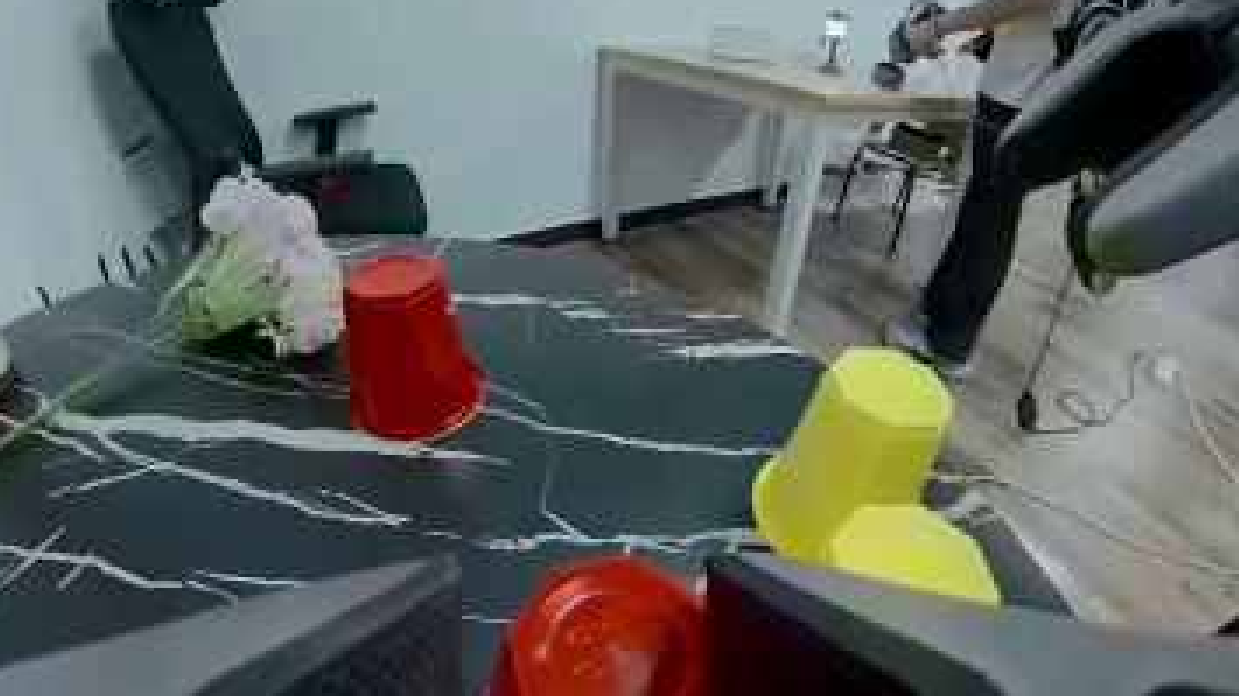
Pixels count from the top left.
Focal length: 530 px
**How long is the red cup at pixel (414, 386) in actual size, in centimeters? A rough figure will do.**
9 cm

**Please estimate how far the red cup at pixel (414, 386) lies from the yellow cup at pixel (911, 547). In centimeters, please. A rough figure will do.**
21 cm

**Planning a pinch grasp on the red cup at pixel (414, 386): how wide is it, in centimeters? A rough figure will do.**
5 cm

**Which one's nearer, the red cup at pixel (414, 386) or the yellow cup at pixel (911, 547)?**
the yellow cup

